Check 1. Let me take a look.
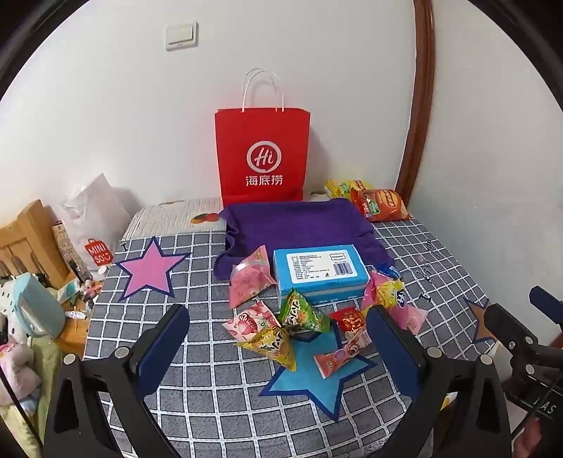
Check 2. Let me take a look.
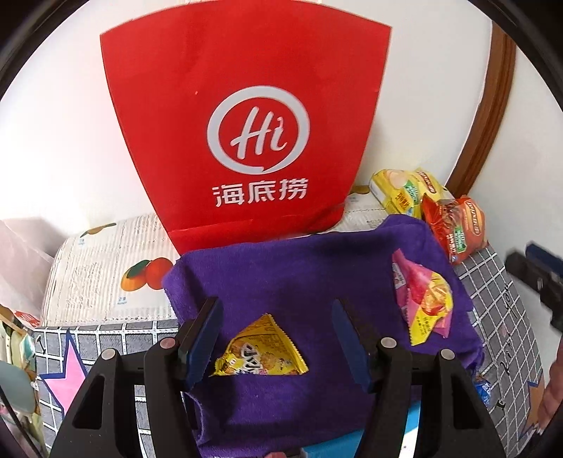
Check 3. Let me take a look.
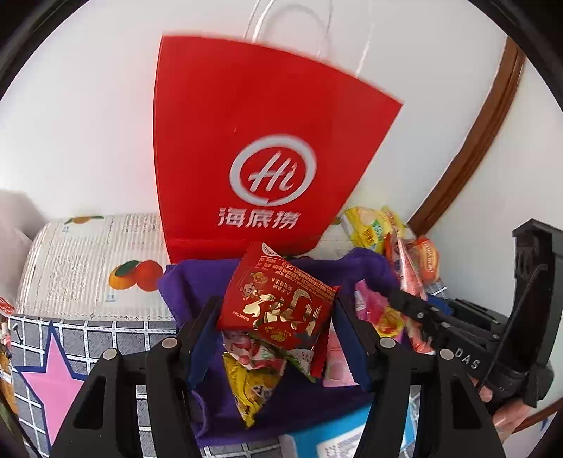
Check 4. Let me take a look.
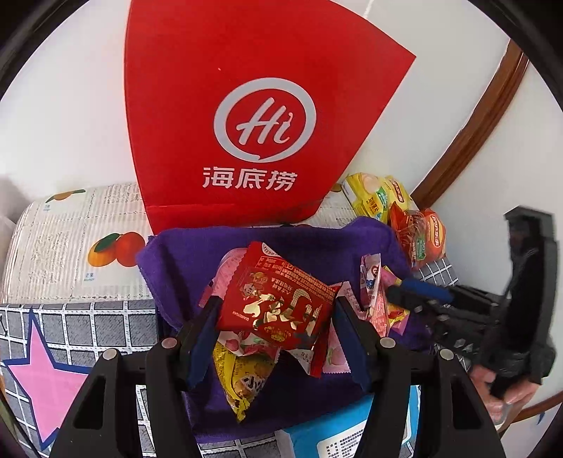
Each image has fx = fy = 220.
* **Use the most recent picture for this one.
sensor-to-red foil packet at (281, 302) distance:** 9.8 centimeters.
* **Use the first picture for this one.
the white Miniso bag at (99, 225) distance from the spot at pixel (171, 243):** 25.7 centimeters.
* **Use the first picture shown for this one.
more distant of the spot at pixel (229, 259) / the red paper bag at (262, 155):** The red paper bag at (262, 155).
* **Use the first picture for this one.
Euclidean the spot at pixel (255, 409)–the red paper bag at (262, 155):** 50.6 centimeters.
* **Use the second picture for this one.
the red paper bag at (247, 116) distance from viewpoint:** 14.3 centimeters.
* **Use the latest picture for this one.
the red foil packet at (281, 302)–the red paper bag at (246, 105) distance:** 13.7 centimeters.
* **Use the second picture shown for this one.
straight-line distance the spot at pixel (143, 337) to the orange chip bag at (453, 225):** 44.1 centimeters.
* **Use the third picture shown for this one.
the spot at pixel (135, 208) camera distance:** 30.0 centimeters.
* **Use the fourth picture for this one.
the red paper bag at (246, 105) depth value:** 13.5 centimeters.
